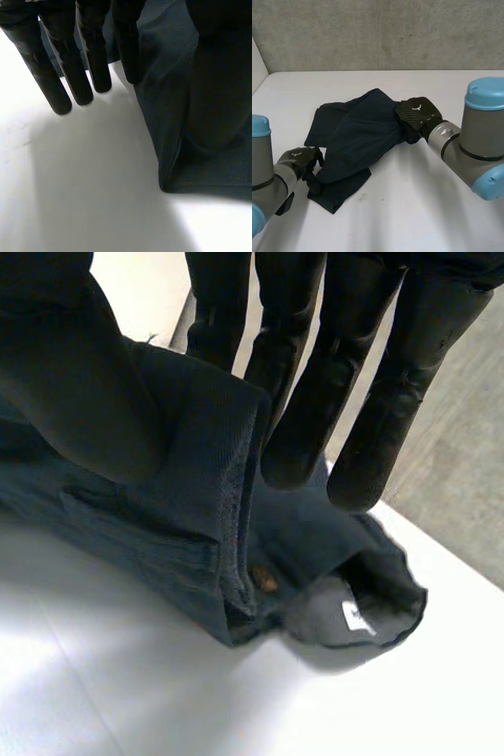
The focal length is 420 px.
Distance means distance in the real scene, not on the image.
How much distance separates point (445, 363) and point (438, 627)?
358 millimetres

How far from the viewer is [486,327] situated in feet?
1.789

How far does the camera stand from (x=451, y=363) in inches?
22.53

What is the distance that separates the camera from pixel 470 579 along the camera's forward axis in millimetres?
542

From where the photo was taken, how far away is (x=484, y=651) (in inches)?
16.98

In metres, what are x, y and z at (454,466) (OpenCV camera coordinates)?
(0.277, -0.051, 0.583)

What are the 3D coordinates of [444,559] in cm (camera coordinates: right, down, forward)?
(25.3, 7.4, 55.8)

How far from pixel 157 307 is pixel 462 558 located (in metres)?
0.709

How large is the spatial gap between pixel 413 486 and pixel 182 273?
1.985 feet

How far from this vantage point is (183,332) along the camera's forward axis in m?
0.867

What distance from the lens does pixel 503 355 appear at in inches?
21.16

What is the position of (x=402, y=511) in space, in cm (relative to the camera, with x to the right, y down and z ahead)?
(22.3, 1.2, 62.8)

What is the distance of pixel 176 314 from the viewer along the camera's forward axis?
2.789 feet

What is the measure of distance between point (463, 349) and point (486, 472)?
16.7 centimetres

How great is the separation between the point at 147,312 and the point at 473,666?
0.788 metres

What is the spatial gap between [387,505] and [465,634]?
9.26 inches

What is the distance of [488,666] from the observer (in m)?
0.413

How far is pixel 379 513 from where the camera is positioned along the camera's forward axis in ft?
1.971
